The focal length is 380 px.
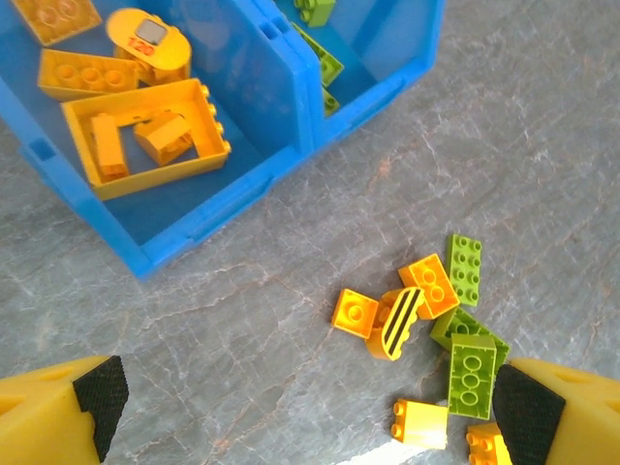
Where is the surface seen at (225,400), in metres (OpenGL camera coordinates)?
(-0.059, -0.123, -0.279)

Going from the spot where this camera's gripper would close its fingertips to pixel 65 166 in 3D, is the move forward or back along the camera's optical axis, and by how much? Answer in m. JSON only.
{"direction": "forward", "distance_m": 0.087}

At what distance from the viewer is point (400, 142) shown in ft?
1.246

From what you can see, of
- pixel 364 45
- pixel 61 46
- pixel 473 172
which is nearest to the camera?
pixel 61 46

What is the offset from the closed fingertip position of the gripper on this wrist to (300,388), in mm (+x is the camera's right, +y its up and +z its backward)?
(-5, -87, -203)

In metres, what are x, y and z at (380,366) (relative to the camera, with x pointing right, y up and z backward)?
(0.063, -0.112, -0.319)

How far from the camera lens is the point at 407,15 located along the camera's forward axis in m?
0.322

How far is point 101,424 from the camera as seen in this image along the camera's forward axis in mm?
84

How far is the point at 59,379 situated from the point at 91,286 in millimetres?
221

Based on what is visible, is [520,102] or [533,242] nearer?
[533,242]

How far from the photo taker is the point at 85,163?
255 mm

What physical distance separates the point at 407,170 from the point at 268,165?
6.42 inches

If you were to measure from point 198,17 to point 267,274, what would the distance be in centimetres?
20.0

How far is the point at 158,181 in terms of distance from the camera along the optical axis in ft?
0.953

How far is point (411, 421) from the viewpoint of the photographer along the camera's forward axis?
0.980ft

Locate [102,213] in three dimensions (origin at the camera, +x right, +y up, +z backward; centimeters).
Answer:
(-10.1, 1.0, -18.9)

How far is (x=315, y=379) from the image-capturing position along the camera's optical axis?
0.988 ft

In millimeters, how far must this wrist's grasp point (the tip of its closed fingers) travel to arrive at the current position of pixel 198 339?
211

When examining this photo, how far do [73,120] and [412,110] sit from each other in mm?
306

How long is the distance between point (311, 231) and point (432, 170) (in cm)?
14.7

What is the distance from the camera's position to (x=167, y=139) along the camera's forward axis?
0.276 meters

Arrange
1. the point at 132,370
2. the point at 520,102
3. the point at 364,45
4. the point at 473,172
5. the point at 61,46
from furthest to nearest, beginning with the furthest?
the point at 520,102 > the point at 473,172 > the point at 364,45 > the point at 61,46 > the point at 132,370

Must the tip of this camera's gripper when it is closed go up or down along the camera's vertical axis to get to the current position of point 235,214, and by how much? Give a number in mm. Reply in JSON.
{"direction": "up", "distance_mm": 49}

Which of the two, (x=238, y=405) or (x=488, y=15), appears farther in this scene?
(x=488, y=15)

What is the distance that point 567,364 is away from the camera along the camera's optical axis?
37.4 cm

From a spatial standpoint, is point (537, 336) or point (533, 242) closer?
point (537, 336)

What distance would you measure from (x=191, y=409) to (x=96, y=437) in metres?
0.209
